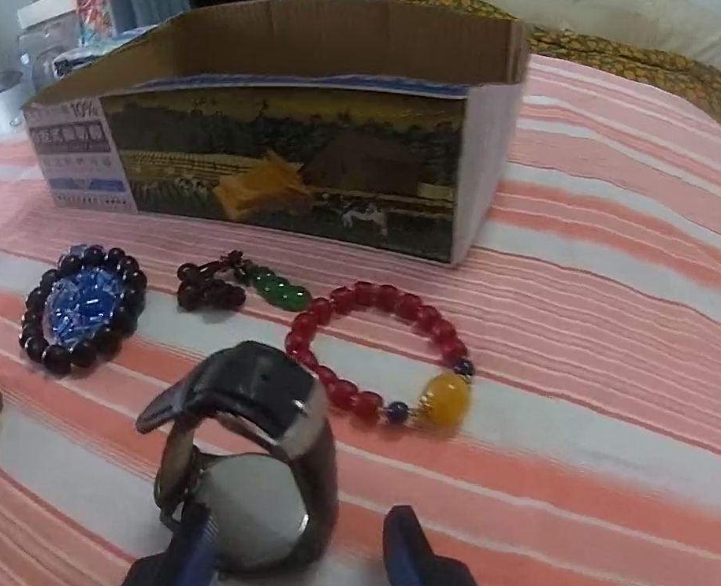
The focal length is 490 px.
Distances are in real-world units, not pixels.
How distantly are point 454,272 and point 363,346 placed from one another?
0.06 meters

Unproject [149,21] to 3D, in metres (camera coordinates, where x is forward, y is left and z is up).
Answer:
(1.550, 0.756, 1.106)

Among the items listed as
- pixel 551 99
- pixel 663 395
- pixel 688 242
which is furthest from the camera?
pixel 551 99

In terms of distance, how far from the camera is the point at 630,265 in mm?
233

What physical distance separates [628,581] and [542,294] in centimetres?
12.9

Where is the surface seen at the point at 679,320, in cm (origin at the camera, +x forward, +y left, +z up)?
(20.2, -15.8, -0.5)

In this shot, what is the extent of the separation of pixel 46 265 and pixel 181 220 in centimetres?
8.4

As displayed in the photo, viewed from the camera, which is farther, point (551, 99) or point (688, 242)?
point (551, 99)

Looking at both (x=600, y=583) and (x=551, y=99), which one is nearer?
(x=600, y=583)

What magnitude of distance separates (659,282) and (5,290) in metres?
0.36

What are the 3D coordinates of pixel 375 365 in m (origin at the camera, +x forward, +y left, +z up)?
(0.179, -0.006, -0.027)

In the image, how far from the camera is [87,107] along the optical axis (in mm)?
226

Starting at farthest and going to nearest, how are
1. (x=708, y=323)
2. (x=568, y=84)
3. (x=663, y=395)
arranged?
(x=568, y=84) → (x=708, y=323) → (x=663, y=395)

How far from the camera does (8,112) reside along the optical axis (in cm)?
225.3

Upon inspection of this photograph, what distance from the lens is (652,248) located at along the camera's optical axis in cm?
24.7

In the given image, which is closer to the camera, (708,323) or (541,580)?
(541,580)

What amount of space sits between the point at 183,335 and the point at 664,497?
197 millimetres

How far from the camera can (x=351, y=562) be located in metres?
0.12

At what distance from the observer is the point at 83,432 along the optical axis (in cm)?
15.2

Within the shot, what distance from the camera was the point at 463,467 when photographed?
0.479 ft

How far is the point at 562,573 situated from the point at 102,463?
0.511 feet

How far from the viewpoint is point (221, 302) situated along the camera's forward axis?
201mm

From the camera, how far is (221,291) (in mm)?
199
